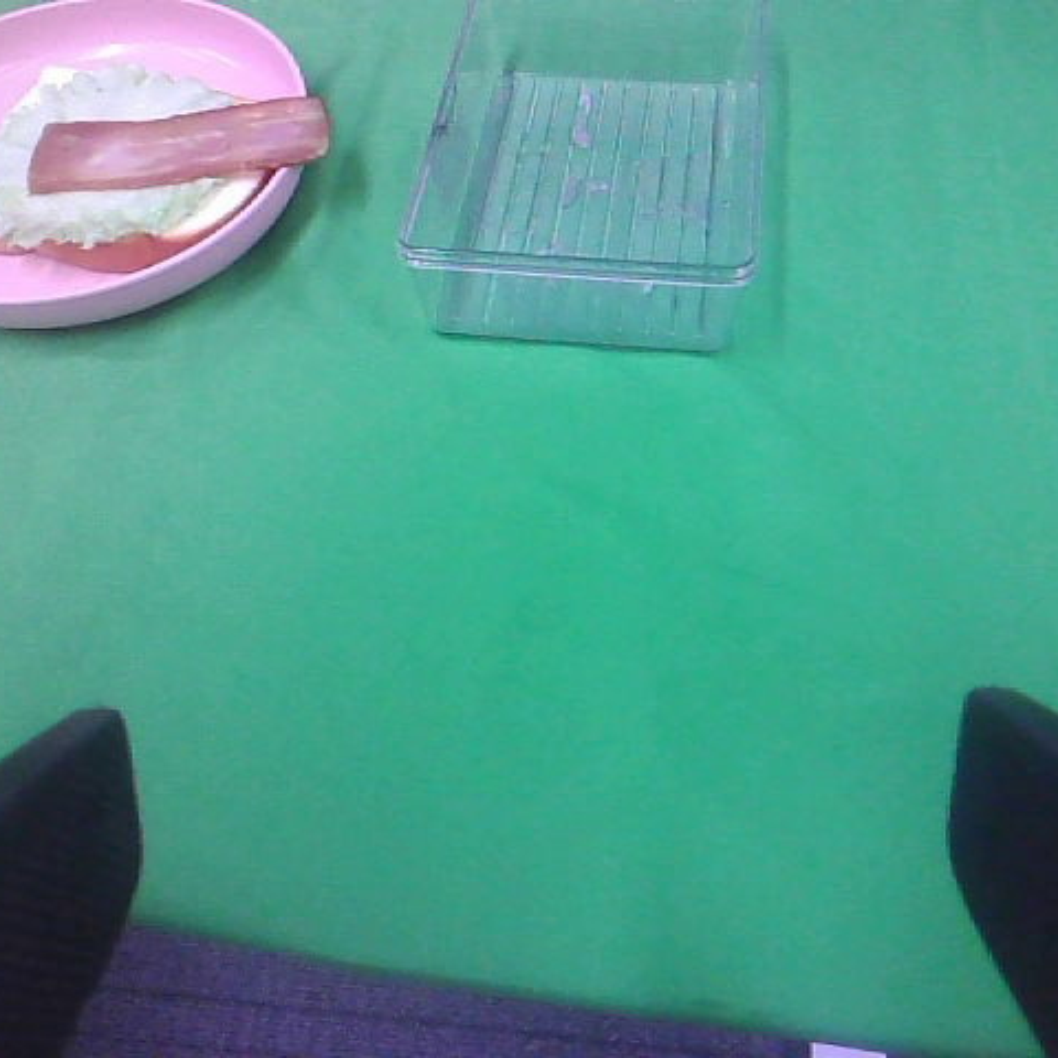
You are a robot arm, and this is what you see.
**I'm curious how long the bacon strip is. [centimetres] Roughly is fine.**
12 cm

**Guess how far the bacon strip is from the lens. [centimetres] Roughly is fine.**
44 cm

